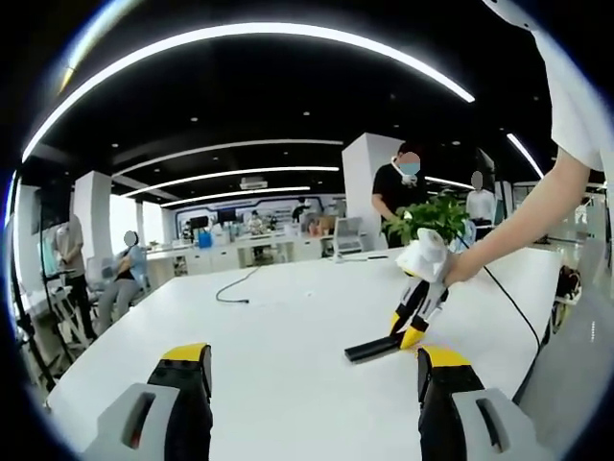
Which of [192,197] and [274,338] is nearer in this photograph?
[274,338]

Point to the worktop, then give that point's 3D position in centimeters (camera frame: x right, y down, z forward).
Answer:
(288, 327), at (-6.7, 18.1, 44.1)

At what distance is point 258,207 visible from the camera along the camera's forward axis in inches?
188.72

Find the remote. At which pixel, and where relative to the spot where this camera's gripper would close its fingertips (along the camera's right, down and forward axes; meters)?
(371,348), offset (0.097, 0.122, 0.190)

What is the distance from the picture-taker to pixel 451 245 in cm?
66.2

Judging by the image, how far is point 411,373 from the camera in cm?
24.5

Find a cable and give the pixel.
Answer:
(237, 301)

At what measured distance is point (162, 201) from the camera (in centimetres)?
429.9

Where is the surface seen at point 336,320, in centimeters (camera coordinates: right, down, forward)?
(4.5, 17.0, 46.0)

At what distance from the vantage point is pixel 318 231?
120.36 inches

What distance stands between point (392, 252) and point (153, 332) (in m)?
1.267

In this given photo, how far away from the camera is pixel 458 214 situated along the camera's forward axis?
63.0cm

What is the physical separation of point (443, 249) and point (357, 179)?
343.1 cm

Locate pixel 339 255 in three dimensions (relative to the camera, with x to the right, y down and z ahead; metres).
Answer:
(0.119, 0.040, 1.103)

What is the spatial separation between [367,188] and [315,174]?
7.045 feet

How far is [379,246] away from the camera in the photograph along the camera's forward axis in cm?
278.8

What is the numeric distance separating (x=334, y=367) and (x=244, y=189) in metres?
5.184

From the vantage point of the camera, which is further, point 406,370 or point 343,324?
point 343,324

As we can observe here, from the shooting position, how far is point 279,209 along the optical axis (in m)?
4.763

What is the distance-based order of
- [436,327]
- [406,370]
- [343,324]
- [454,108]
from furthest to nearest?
[454,108]
[343,324]
[436,327]
[406,370]
